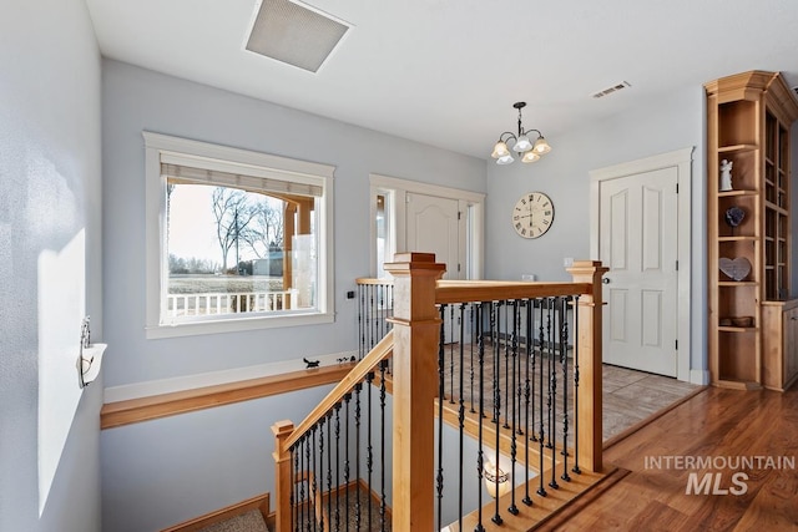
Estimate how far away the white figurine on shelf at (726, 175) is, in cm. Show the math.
Edges: (726, 159), (726, 191)
Actual span ≈ 28.0 cm
Apparent span = 191 - 159 = 32 px
Focal length ≈ 360 px
Distance from the camera = focal length × actual span / apparent span = 360 × 28.0 / 32 = 315.0 cm
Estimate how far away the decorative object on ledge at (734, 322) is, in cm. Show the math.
Edges: (718, 323), (753, 321)
Actual span ≈ 31.4 cm
Apparent span = √((753 - 718)² + (323 - 321)²) = 35 px
Distance from the camera = focal length × actual span / apparent span = 360 × 31.4 / 35 = 323.0 cm
